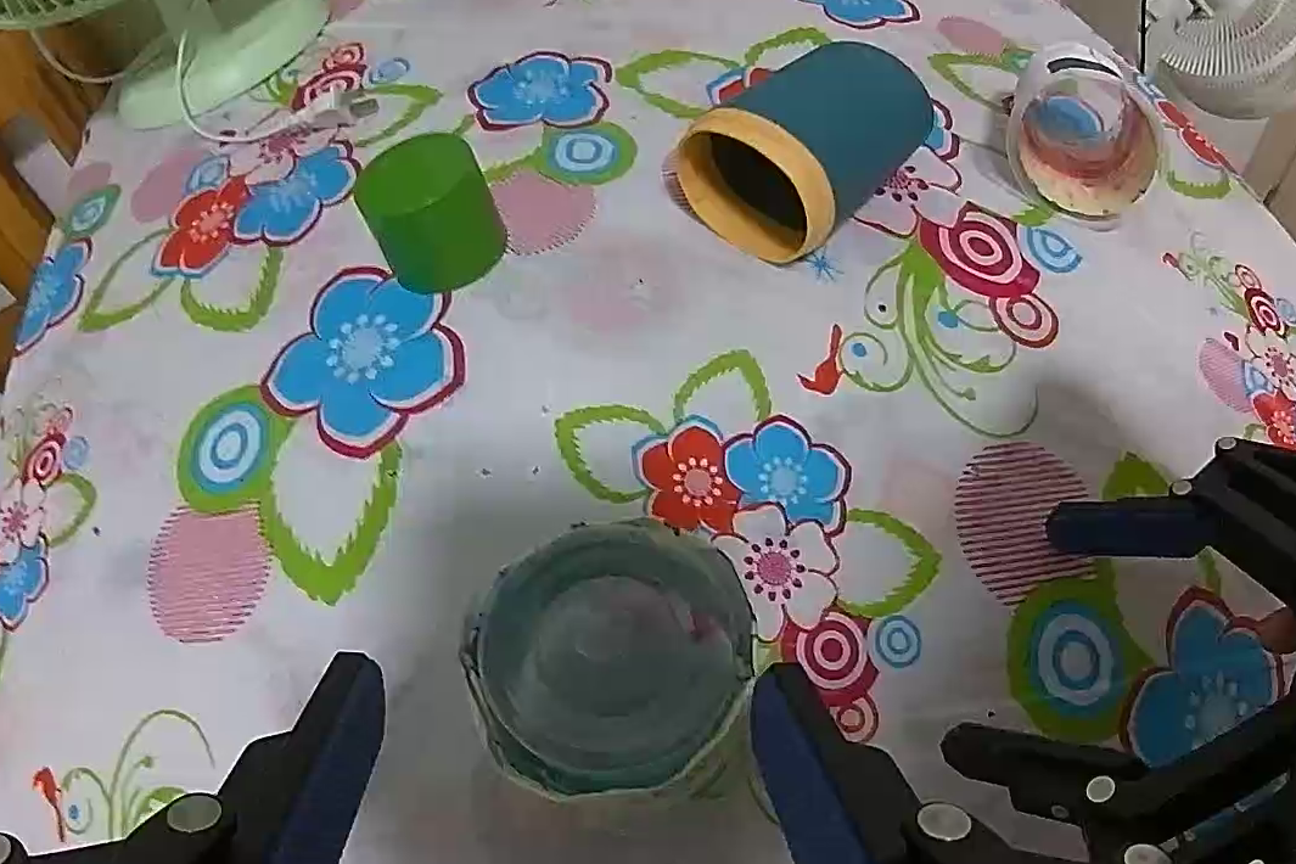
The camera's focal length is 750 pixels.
Operator: What's the actual width across the green cup at 428,209?
Robot: 1.9 inches
Operator: What's the depth to the green cup at 428,209?
Robot: 10.3 inches
